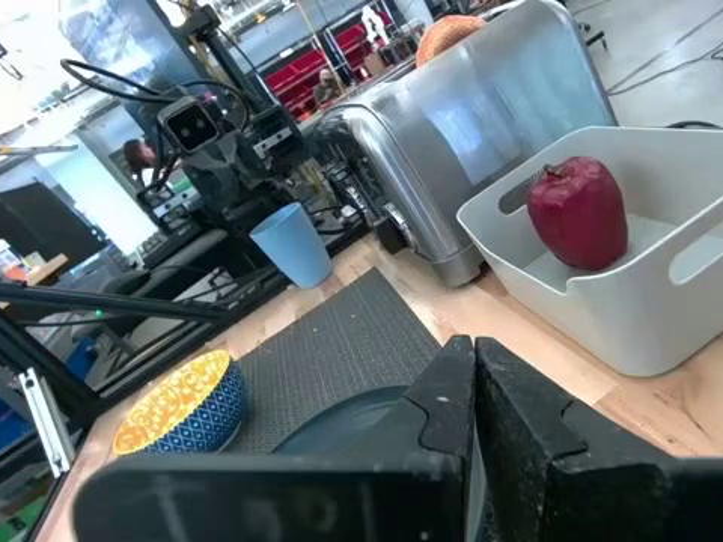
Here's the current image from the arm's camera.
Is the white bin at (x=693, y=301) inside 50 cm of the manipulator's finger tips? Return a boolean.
True

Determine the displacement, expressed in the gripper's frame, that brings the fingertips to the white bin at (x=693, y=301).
Right: 12.5 cm, then down: 4.5 cm, then forward: 13.1 cm

